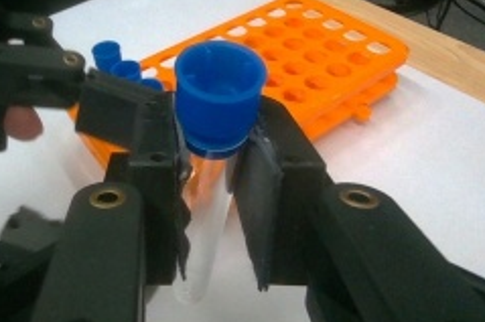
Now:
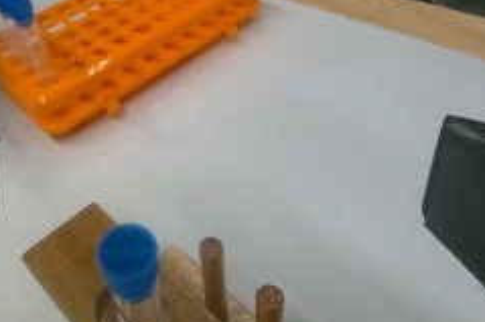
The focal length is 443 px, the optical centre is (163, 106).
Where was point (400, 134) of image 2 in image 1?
out of view
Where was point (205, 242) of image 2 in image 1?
out of view
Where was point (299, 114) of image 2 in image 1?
[455, 251]
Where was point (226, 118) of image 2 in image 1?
hidden
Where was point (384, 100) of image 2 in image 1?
out of view
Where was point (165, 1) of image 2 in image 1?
[290, 68]
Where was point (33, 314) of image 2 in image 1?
out of view
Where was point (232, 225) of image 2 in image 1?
out of view
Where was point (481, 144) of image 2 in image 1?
on the gripper
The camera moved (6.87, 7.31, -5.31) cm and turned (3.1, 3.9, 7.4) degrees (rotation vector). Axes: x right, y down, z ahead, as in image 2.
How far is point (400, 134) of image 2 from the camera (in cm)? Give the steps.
Match in image 1: out of view, so can't triangulate
Estimated depth: about 29.3 cm
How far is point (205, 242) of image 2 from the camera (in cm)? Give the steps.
Match in image 1: out of view, so can't triangulate
Estimated depth: about 17.4 cm
